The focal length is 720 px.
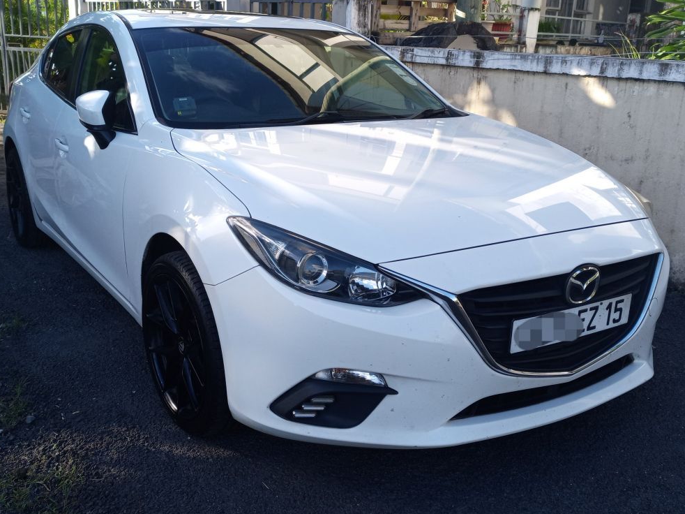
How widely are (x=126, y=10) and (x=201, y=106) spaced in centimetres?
137

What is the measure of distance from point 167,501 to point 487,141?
2.13 m

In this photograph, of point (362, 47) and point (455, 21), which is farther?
point (455, 21)

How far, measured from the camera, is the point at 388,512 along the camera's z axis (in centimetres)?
257

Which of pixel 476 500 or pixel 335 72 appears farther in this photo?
pixel 335 72

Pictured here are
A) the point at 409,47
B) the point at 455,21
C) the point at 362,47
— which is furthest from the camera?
the point at 455,21

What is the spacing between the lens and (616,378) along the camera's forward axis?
2.83m

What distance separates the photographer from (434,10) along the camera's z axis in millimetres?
9724

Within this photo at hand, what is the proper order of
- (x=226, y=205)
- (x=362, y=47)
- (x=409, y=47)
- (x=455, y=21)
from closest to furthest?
(x=226, y=205) < (x=362, y=47) < (x=409, y=47) < (x=455, y=21)

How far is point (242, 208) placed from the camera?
2.51m

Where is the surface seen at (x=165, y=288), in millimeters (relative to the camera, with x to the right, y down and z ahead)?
(-714, 128, 2915)

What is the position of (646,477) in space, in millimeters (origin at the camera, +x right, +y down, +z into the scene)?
(1170, 846, 2798)

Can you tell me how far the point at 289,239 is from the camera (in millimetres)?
2396

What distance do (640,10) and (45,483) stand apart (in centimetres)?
1710

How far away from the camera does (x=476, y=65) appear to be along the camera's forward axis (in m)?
5.81

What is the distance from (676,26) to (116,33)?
487 cm

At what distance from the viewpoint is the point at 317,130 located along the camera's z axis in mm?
3334

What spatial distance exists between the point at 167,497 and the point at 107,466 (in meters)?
0.32

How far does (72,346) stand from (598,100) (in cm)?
376

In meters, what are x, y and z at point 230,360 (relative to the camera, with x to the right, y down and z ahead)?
(-0.39, 0.36, 2.50)

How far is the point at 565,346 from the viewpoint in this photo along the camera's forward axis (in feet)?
8.39

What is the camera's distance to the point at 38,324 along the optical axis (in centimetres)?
397

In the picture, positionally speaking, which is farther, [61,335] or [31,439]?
[61,335]
